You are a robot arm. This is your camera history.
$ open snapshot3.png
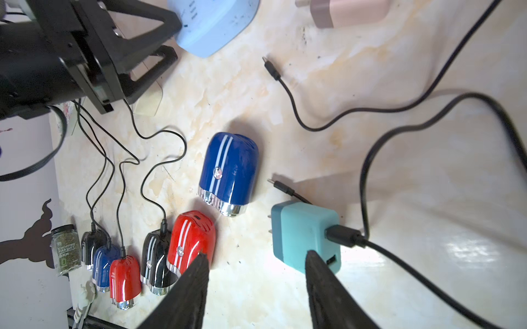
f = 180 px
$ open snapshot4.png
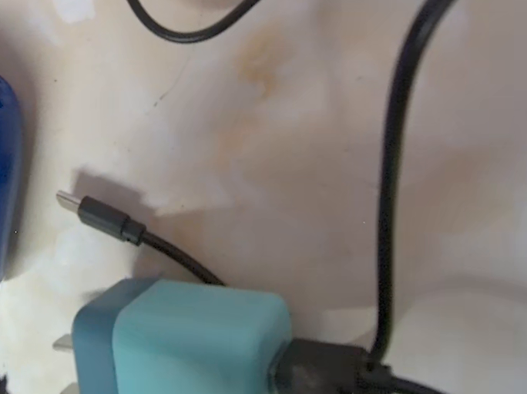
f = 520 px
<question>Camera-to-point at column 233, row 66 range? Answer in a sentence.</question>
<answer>It's about 12.8cm away.</answer>
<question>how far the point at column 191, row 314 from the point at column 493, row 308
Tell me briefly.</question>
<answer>Roughly 6.3cm in a straight line.</answer>
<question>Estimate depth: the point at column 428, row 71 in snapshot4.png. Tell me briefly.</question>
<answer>About 11.8cm from the camera.</answer>
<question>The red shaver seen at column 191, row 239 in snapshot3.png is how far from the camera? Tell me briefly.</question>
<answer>Maybe 19.7cm.</answer>
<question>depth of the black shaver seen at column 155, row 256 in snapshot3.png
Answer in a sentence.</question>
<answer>I'd say 23.5cm.</answer>
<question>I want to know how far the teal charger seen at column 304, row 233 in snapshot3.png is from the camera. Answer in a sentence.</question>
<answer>The camera is 13.0cm from the teal charger seen at column 304, row 233 in snapshot3.png.</answer>
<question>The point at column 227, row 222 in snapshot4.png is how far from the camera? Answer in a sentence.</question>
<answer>Its depth is about 13.6cm.</answer>
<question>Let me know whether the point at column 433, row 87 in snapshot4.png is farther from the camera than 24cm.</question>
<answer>No.</answer>
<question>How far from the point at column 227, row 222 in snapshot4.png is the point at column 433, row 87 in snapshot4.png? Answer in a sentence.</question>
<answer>It comes to 5.6cm.</answer>
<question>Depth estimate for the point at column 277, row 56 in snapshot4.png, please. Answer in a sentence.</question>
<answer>The depth is 12.4cm.</answer>
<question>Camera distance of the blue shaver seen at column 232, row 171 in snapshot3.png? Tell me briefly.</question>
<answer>Maybe 16.3cm.</answer>
